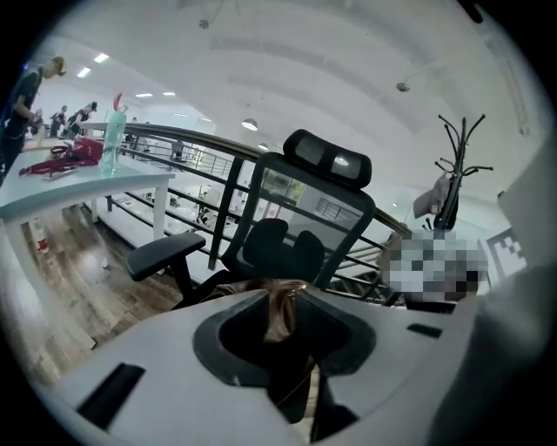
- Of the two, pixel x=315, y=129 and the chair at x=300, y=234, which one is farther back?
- pixel x=315, y=129
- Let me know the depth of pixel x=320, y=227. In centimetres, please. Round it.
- approx. 49 cm
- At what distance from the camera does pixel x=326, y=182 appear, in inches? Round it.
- approx. 19 in
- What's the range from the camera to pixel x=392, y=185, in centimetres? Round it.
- approx. 333 cm
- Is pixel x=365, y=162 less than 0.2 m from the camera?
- no
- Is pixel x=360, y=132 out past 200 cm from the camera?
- yes
